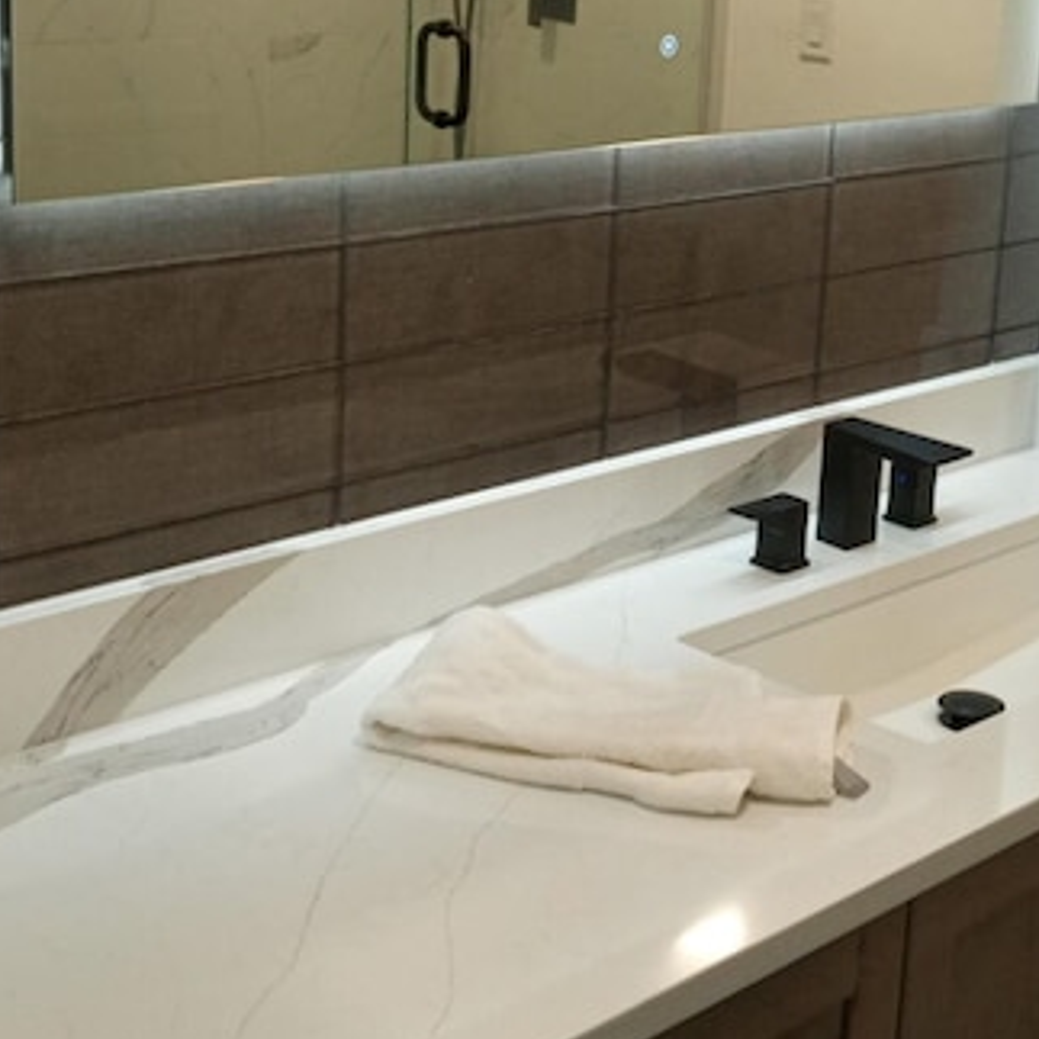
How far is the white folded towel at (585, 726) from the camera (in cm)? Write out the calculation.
Edge pixels: (393, 681), (863, 785)
Actual size ~ 38.9 cm
Size in pixels = sqrt((863 - 393)**2 + (785 - 681)**2) = 481 px
Focal length ~ 2240 px
Depth = focal length * actual size / size in pixels = 2240 * 38.9 / 481 = 181.2 cm
